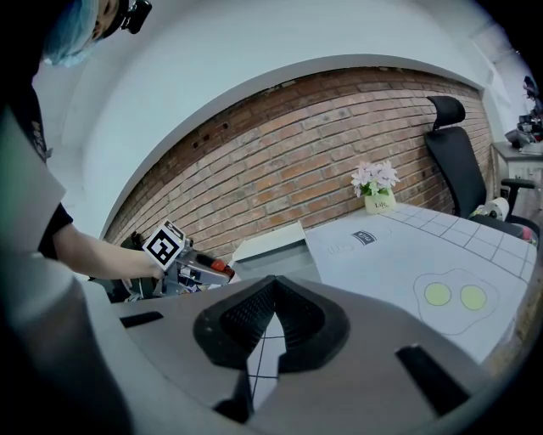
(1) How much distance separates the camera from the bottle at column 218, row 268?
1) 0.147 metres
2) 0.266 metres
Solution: 2)
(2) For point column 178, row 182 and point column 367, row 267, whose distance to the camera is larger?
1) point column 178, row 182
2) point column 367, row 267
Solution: 1)
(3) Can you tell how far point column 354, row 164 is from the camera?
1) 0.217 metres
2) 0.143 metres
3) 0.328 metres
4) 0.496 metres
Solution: 4)
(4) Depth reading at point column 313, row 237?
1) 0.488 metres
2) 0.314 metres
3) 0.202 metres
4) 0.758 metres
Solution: 1)
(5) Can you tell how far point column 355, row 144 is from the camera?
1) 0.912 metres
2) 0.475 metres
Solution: 2)
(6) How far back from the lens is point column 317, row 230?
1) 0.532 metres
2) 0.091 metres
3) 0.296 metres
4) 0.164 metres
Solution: 1)
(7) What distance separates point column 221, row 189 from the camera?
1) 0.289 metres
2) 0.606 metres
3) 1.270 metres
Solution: 2)
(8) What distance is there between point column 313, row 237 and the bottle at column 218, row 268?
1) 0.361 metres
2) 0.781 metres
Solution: 1)
